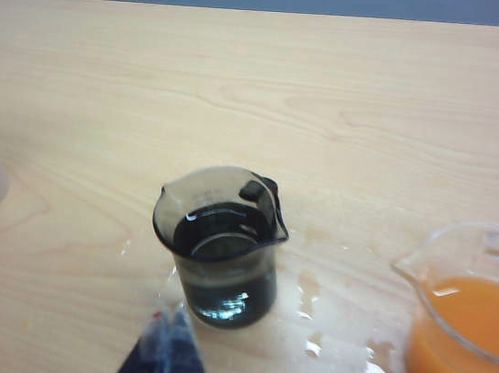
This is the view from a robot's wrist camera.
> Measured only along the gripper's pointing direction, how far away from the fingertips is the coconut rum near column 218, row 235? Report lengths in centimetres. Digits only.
10.3
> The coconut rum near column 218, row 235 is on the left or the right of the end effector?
right
